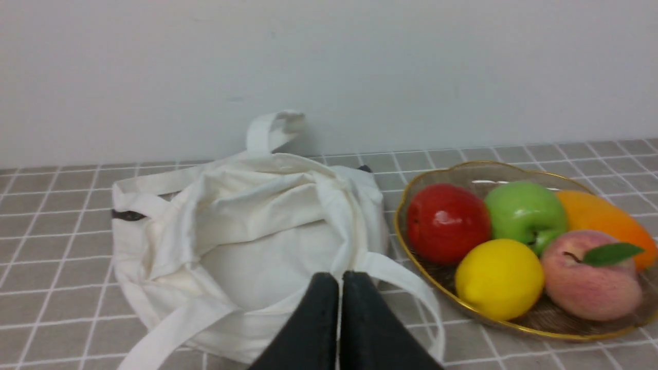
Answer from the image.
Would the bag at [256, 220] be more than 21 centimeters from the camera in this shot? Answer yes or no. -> yes
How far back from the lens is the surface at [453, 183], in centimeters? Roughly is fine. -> 56 centimeters
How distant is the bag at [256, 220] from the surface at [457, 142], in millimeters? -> 326 millimeters
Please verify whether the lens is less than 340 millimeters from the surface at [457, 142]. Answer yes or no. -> no
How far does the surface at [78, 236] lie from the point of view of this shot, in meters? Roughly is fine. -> 0.49 meters
